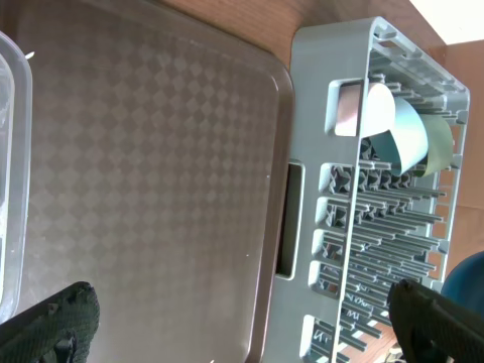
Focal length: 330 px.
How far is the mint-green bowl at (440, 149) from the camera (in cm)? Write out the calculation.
Physical size ≈ 9.9 cm
Edges: (433, 173), (438, 116)
Apparent size = √((438 - 433)² + (173 - 116)²) = 57 px
Depth = focal length × physical size / apparent size = 330 × 9.9 / 57 = 57.3 cm
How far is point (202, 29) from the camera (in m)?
0.311
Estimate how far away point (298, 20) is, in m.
0.415
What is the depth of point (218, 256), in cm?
36.8
